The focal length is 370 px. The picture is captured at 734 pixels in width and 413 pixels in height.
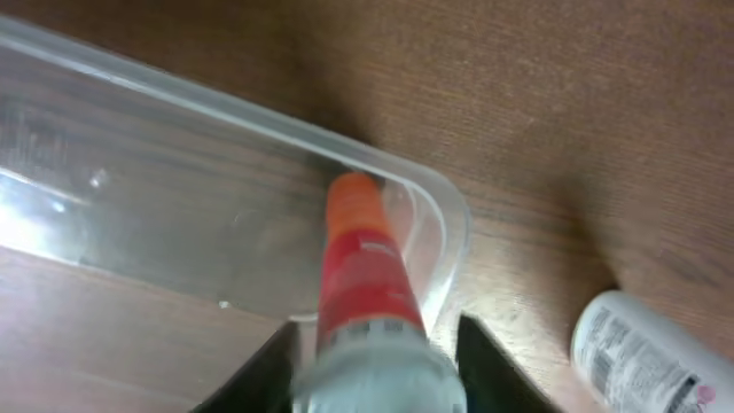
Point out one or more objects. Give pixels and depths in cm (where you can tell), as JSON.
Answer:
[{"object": "red-orange tube", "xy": [366, 270]}, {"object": "white labelled bottle", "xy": [642, 356], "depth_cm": 18.3}]

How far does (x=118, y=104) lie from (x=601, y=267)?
0.945ft

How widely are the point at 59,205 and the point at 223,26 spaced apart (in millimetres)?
133

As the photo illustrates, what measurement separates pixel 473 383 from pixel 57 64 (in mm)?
234

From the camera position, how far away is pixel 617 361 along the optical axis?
0.636 ft

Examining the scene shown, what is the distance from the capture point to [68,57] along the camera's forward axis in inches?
7.26

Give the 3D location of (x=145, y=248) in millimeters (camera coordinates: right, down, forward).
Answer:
(-124, 25, 210)

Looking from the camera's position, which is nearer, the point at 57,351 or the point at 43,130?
the point at 43,130

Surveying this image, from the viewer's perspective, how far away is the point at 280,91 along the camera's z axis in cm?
19.3

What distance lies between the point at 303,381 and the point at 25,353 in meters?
0.250

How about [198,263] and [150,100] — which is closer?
[150,100]

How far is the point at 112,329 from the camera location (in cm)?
22.2

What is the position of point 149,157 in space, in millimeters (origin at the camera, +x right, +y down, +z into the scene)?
(-115, -25, 198)

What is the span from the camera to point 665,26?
0.193m

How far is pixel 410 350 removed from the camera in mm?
71

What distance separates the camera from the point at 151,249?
0.211 metres

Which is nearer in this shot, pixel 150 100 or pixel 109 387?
pixel 150 100

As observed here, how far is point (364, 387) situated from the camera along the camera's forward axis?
2.65 inches
